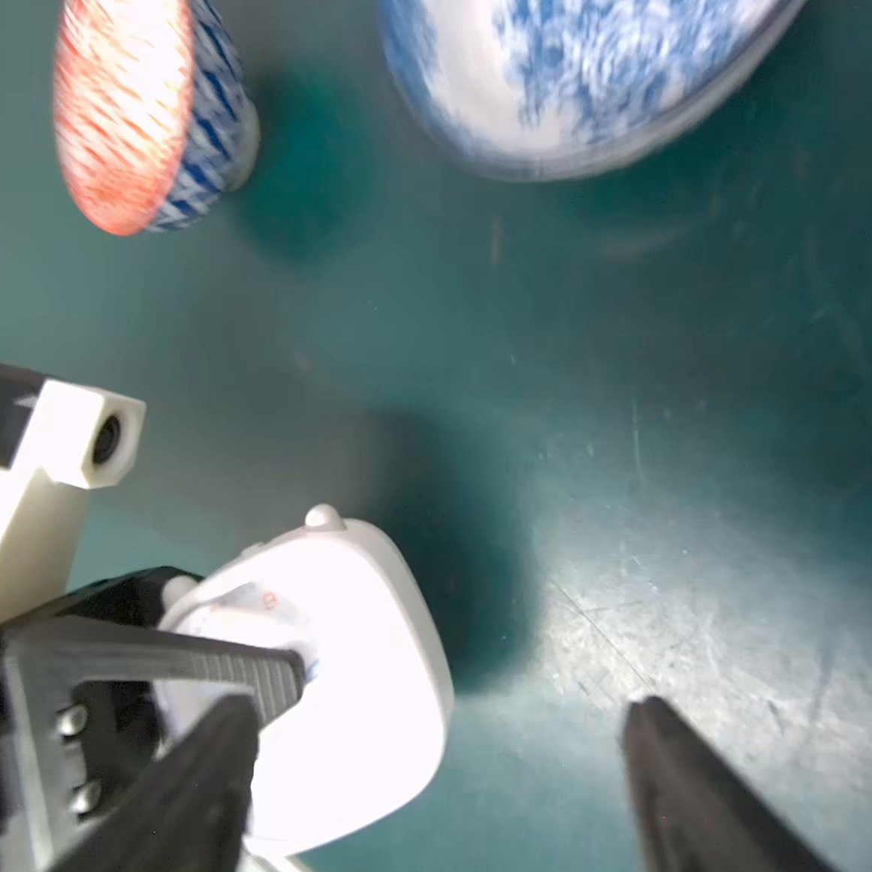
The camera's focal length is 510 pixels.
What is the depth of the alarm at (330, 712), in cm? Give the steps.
Real size ≈ 9.0 cm
Opposite edges: (265, 543), (373, 821)
Size in pixels = √((373 − 265)² + (821 − 543)²) = 298 px
Depth = focal length × real size ÷ size in pixels = 510 × 9.0 ÷ 298 = 15.4 cm
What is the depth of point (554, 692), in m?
0.192
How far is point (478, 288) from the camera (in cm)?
20.2
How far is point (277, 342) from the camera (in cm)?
27.0
